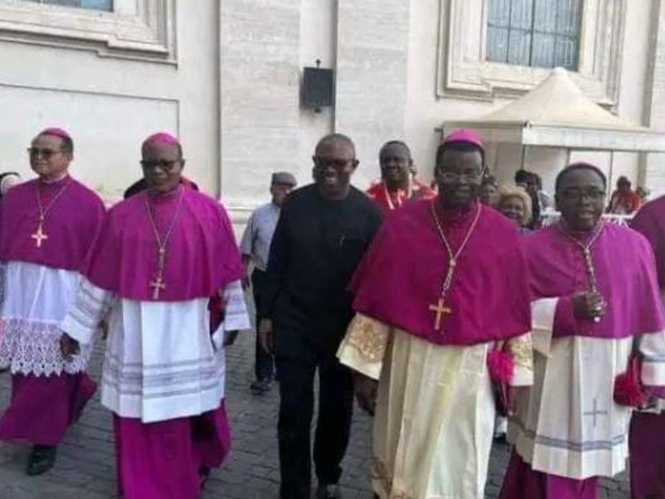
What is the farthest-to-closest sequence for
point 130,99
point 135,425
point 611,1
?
point 611,1 → point 130,99 → point 135,425

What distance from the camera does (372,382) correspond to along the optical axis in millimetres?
3663

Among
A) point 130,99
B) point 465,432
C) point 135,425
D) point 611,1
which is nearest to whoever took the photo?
point 465,432

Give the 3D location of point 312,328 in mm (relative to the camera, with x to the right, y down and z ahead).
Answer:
(-104, 400, 4012)

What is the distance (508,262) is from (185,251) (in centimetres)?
163

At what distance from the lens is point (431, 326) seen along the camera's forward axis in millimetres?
3393

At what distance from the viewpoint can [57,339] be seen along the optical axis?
4718 millimetres

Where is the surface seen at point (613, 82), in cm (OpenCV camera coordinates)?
(645, -383, 1807)

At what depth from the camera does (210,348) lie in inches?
165

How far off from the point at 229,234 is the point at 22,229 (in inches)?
54.6

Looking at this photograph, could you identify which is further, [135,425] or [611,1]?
[611,1]

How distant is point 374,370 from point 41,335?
2.21 metres

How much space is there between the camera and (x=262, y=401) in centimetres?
609

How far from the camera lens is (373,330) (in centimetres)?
360

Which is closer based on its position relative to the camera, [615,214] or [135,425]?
[135,425]

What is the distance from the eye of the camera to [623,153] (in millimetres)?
18315

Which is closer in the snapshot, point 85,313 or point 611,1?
point 85,313

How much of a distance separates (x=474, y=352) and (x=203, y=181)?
1097cm

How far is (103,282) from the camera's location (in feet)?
13.2

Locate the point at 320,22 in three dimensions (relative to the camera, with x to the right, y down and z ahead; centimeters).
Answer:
(-22, -418, 1453)

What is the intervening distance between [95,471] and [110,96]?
934 cm

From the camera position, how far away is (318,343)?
13.2 ft

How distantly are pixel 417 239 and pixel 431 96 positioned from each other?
12799mm
